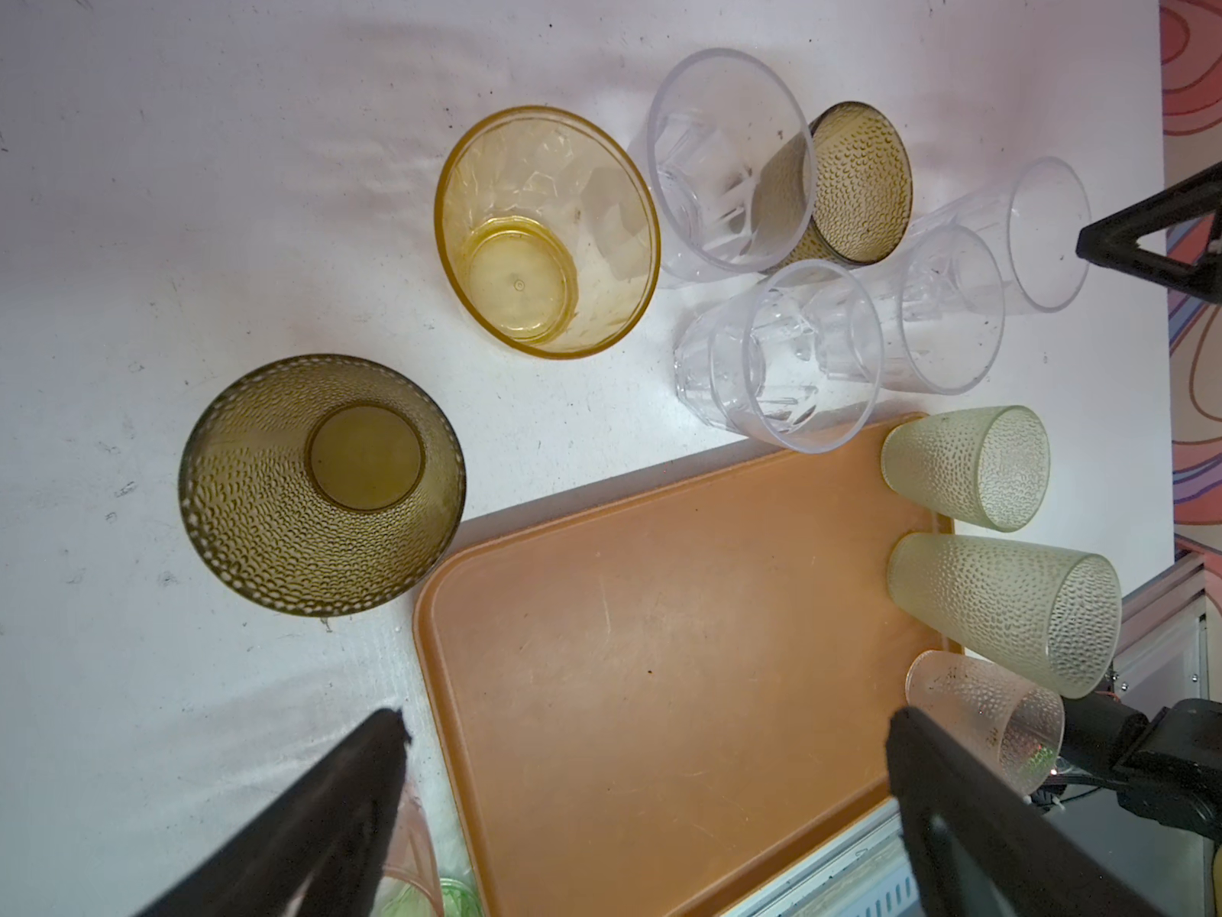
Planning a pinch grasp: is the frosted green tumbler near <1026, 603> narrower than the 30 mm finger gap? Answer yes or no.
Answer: No
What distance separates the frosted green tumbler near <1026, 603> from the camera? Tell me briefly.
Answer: Around 294 mm.
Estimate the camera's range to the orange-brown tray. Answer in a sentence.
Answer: The orange-brown tray sits about 316 mm away.
